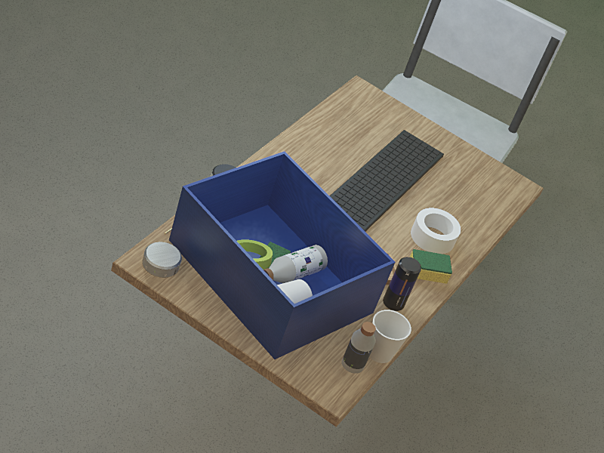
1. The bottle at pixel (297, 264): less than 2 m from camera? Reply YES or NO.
NO
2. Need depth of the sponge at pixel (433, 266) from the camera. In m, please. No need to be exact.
3.0 m
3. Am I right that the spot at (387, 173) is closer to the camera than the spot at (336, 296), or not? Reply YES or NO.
NO
